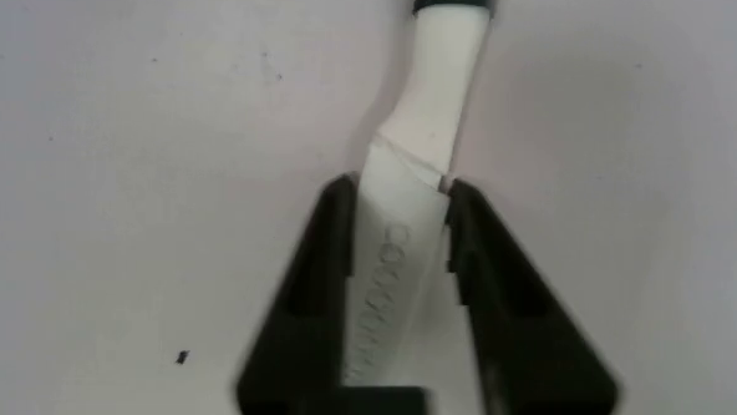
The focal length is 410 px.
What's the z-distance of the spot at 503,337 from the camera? The scene depth at the spot at 503,337 is 7.3 cm.
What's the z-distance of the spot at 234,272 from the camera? The scene depth at the spot at 234,272 is 10.8 cm.
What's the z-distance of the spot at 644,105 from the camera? The scene depth at the spot at 644,105 is 10.7 cm.
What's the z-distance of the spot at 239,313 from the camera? The scene depth at the spot at 239,313 is 11.0 cm.
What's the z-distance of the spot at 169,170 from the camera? The scene depth at the spot at 169,170 is 10.4 cm.
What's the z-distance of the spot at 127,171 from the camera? The scene depth at the spot at 127,171 is 10.4 cm.
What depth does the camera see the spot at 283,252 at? The range from the camera to the spot at 283,252 is 10.8 cm.
